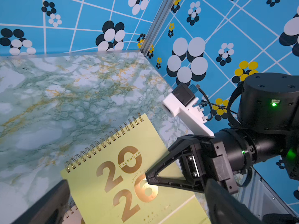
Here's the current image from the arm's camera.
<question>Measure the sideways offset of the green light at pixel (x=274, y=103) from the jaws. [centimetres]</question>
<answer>Roughly 16.6 cm right for the green light at pixel (x=274, y=103).</answer>
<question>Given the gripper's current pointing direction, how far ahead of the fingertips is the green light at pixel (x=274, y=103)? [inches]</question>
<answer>3.4 in or so.</answer>
